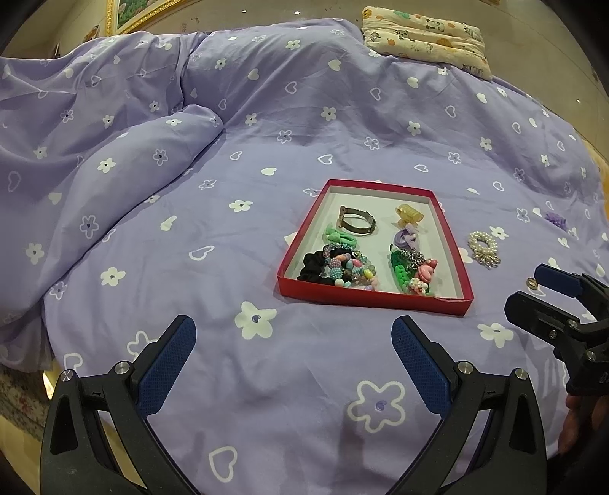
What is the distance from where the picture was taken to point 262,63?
0.533 metres

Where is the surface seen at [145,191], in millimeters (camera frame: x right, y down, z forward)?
(-343, -137, 454)

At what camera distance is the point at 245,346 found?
203 millimetres

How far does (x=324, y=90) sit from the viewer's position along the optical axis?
53.4cm

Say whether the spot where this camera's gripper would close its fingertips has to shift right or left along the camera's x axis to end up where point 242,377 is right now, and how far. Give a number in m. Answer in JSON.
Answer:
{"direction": "left", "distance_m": 0.044}

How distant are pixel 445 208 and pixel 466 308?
10.81 inches

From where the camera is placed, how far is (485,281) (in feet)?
0.755

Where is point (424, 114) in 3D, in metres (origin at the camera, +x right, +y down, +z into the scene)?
(0.373, -0.389, 0.512)

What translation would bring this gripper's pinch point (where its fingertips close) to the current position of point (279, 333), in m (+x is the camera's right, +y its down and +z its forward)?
(-0.013, 0.043, 0.082)

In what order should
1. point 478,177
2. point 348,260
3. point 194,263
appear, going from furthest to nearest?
1. point 478,177
2. point 194,263
3. point 348,260

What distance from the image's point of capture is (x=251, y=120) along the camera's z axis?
0.635 m

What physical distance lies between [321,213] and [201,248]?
20.3cm

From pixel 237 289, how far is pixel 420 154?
57.1 centimetres

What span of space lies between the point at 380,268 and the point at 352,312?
8.9 centimetres

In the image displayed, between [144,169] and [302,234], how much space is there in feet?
1.346

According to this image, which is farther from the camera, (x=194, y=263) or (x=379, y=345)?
(x=194, y=263)

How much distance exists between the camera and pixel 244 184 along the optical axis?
0.488m

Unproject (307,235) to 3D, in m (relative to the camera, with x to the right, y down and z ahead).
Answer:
(0.019, -0.021, 0.335)

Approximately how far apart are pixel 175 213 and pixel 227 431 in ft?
1.270

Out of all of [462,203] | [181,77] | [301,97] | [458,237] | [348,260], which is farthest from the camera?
[181,77]

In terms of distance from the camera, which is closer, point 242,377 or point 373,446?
point 373,446

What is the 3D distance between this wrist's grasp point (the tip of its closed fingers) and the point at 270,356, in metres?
0.090

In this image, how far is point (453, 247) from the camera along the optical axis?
0.263 m

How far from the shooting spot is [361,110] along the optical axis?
0.537m

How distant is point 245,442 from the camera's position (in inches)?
5.31

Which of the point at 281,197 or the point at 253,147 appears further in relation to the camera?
the point at 253,147

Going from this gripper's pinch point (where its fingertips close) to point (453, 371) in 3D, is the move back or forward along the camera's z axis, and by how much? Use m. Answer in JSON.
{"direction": "back", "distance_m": 0.070}
